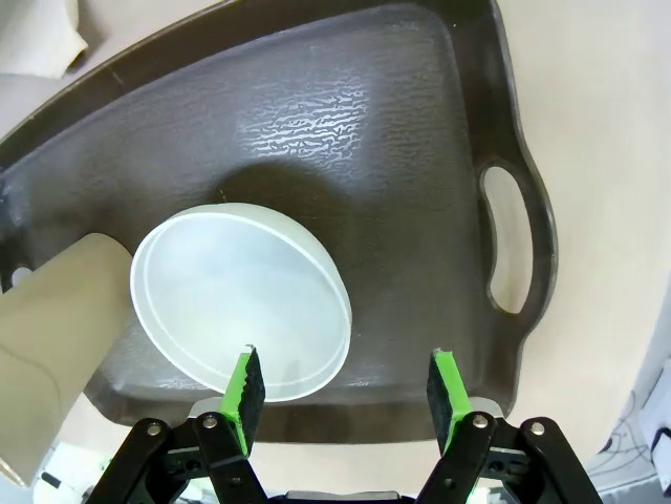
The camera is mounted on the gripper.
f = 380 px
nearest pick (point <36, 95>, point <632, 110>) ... Point <632, 110>
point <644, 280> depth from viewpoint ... 194 mm
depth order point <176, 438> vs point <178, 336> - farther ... Point <178, 336>
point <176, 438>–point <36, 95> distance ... 244 mm
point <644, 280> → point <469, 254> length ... 132 mm
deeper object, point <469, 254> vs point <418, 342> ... Point <418, 342>
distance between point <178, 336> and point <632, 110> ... 281 mm
